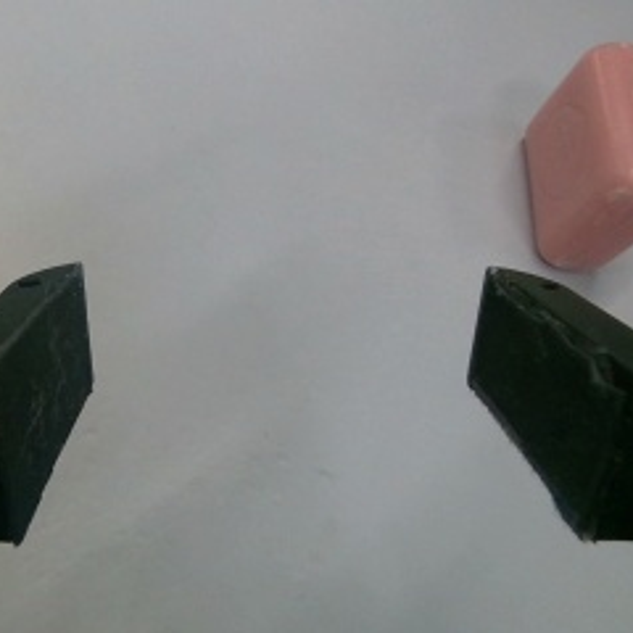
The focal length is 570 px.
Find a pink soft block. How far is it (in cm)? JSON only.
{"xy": [605, 151], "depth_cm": 19.9}
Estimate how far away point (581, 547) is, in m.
0.185
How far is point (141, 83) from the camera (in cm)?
25.3
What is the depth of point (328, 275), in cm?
22.0
